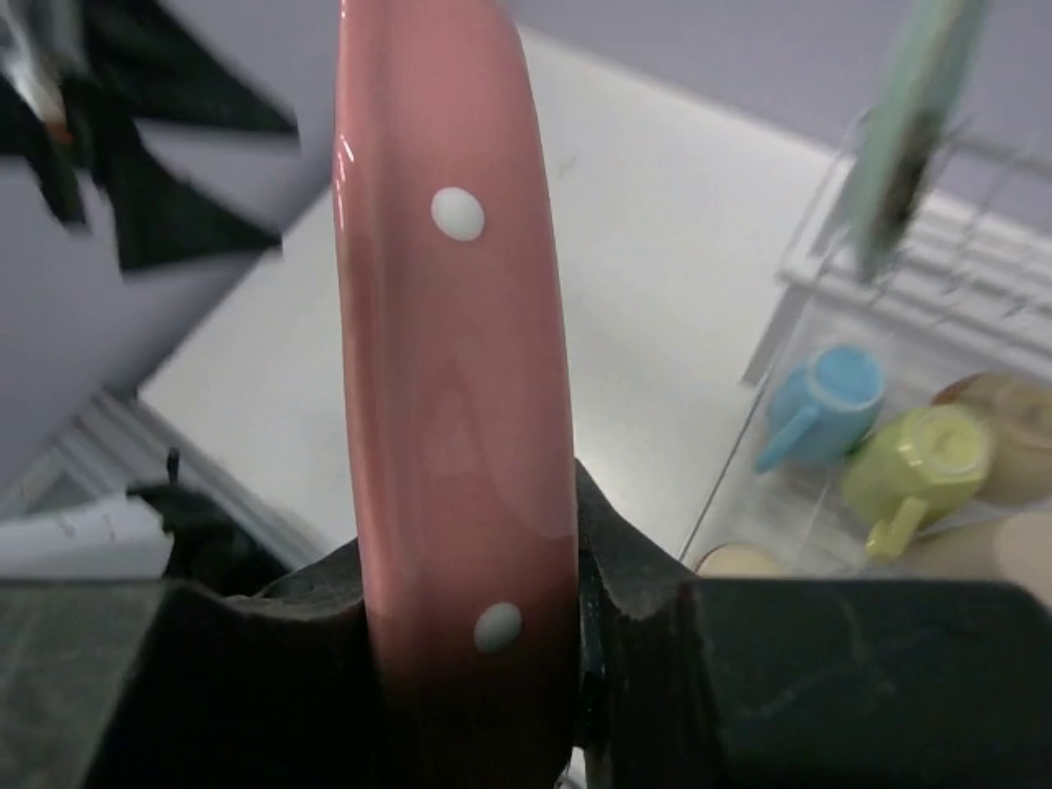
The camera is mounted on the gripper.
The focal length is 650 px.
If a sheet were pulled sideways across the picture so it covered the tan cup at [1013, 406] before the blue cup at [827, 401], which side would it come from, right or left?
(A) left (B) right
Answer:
(B)
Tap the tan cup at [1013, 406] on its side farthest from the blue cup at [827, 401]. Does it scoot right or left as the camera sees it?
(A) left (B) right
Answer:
(A)
